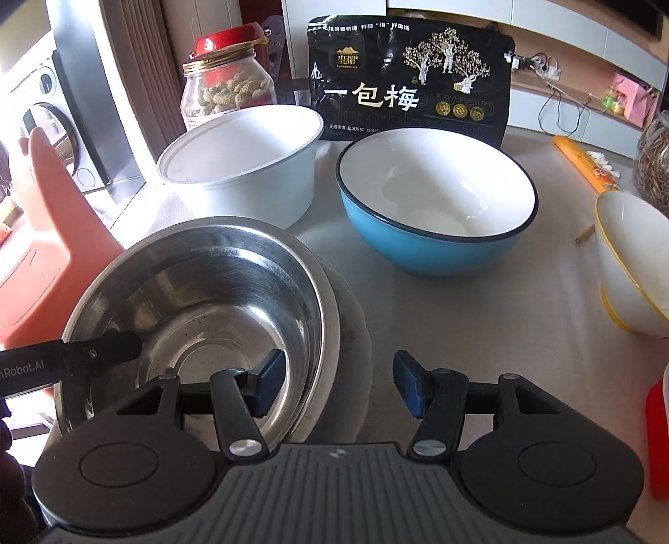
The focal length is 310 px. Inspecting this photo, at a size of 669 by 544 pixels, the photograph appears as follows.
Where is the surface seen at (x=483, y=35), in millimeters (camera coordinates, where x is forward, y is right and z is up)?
(232, 159, 268)

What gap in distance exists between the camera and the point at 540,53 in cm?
113.4

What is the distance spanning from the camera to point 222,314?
18.1 cm

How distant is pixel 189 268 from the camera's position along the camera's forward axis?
16.8 centimetres

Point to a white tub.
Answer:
(242, 167)

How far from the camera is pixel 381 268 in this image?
23.4cm

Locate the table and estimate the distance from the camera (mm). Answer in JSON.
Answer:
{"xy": [481, 318], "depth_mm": 200}

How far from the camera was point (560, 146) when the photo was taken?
1.156 ft

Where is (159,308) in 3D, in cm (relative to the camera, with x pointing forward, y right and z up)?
(16.5, -10.7, -1.6)

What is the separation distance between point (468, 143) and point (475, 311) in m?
0.135

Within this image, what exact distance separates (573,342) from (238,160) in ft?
1.120

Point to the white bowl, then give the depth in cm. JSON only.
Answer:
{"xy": [258, 185], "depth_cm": 20.3}

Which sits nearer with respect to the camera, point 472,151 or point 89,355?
point 89,355

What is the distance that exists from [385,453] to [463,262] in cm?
13.6

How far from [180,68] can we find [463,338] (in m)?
1.553

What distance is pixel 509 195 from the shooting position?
197mm

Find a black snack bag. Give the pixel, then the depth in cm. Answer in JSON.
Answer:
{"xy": [412, 79], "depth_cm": 29.1}

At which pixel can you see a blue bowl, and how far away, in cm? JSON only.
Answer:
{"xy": [435, 201], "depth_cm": 25.7}

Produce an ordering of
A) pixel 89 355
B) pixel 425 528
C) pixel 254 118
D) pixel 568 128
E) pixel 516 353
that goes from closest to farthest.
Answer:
pixel 425 528, pixel 89 355, pixel 516 353, pixel 254 118, pixel 568 128

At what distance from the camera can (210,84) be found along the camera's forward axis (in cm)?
27.5

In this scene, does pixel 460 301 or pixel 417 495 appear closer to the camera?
pixel 417 495

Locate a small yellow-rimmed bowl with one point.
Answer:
(631, 259)

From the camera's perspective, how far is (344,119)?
34.2 centimetres
